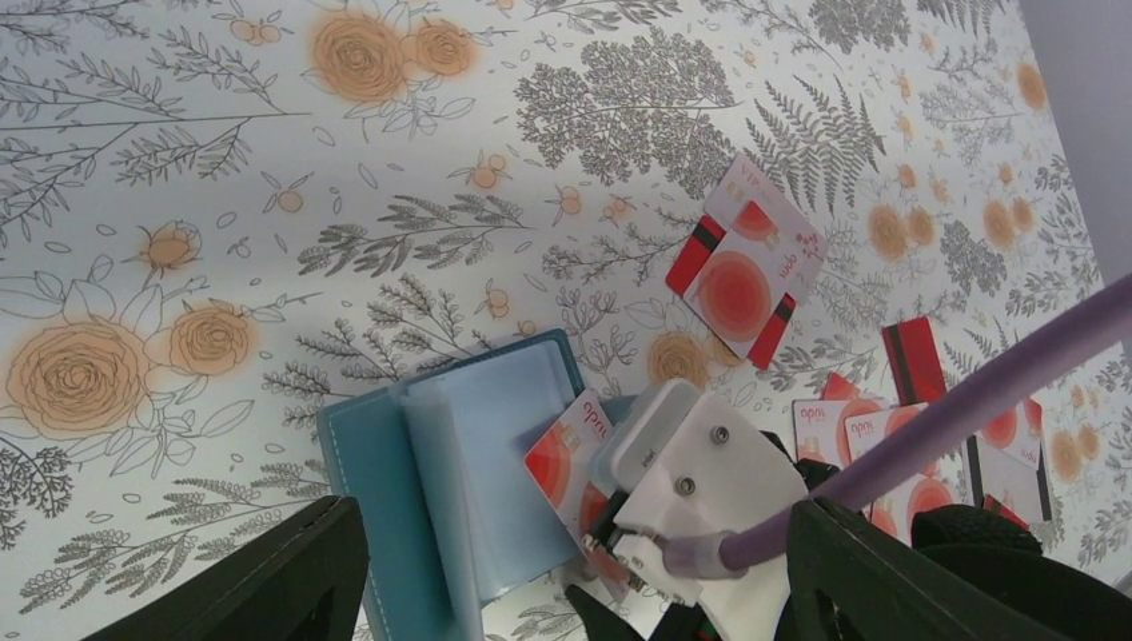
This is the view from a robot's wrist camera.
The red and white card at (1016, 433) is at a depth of 44 cm.
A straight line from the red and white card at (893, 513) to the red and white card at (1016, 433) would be 16 cm long.
